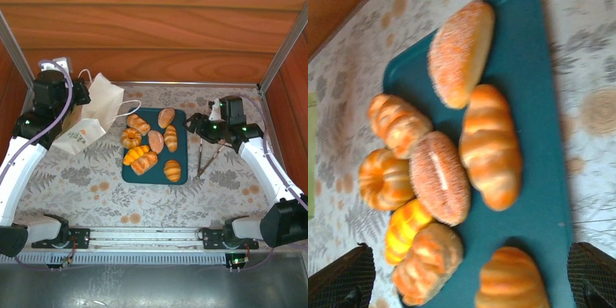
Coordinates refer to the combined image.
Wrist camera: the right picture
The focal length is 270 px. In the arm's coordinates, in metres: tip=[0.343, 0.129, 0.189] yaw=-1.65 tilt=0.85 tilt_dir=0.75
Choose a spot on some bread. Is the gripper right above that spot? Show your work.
Bread: at (441, 175)
Spot straight below the gripper: (603, 212)
Offset right in the image ≈ -0.144 m
Offset up in the image ≈ 0.036 m
Image right, in the arm's axes = (cos(yaw), sin(yaw)) = (cos(-1.65), sin(-1.65)) = (-0.079, -0.997)
Image up, in the arm's axes = (-sin(yaw), cos(yaw)) = (0.997, -0.079)
Move = offset right × image right + offset up × image up = -0.144 × (-0.079, -0.997) + 0.036 × (0.997, -0.079) = (0.047, 0.141) m
Target = tip + move = (0.343, 0.129) + (0.047, 0.141) = (0.390, 0.270) m
Distance to move = √(0.047² + 0.141²) = 0.149 m
Lined up (within 0.02 m)? 0.149 ≥ 0.02, so no
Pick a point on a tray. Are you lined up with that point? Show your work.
Tray: at (534, 138)
Spot straight below the gripper: (603, 212)
Offset right in the image ≈ -0.059 m
Offset up in the image ≈ 0.071 m
Image right, in the arm's axes = (cos(yaw), sin(yaw)) = (cos(-1.65), sin(-1.65)) = (-0.079, -0.997)
Image up, in the arm's axes = (-sin(yaw), cos(yaw)) = (0.997, -0.079)
Move = offset right × image right + offset up × image up = -0.059 × (-0.079, -0.997) + 0.071 × (0.997, -0.079) = (0.075, 0.053) m
Target = tip + move = (0.343, 0.129) + (0.075, 0.053) = (0.418, 0.182) m
Distance to move = √(0.075² + 0.053²) = 0.092 m
Lined up (within 0.02 m)? 0.092 ≥ 0.02, so no
